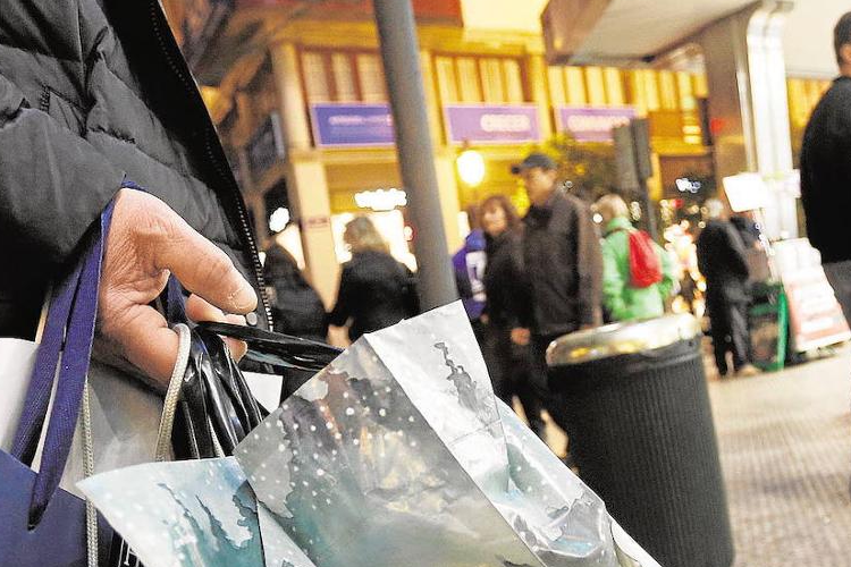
Going straight from the trash bin lid @ (623, 339) to the black trash bin @ (649, 439) covers 0.3 metres.
The length of the trash bin lid @ (623, 339) is about 0.5 metres.
